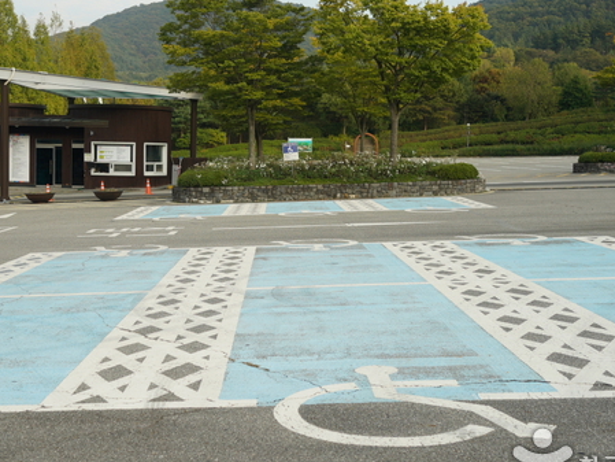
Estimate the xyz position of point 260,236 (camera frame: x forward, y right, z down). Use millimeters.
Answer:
(16144, -1091, 123)

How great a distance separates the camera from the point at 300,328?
7.76m

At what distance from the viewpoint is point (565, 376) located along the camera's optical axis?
19.9 ft

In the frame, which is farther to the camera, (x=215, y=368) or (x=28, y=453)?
(x=215, y=368)

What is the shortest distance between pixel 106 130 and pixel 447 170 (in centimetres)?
1758

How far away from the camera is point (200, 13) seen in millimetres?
36418

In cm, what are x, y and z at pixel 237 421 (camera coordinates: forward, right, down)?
(501, -50, 136)

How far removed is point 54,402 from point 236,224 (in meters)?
13.9

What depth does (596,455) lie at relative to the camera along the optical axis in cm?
449

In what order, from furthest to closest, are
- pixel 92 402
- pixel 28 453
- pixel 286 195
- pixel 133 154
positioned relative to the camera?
pixel 133 154 > pixel 286 195 > pixel 92 402 > pixel 28 453

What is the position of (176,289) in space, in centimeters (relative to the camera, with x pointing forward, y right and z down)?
(1010, -193, 86)

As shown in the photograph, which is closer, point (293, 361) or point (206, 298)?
point (293, 361)

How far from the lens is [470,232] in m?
16.2

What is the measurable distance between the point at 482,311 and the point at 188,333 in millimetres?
3532

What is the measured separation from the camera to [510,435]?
4764mm

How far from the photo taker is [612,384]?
586cm

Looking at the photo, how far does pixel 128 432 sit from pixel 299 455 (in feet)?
4.07

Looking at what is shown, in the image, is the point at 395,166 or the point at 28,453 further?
the point at 395,166

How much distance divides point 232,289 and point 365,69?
26.0 m

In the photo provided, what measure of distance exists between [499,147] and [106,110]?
1748 inches

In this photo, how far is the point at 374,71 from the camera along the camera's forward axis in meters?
33.0

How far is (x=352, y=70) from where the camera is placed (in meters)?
34.7

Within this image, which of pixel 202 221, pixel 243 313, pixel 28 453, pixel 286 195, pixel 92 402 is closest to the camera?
pixel 28 453
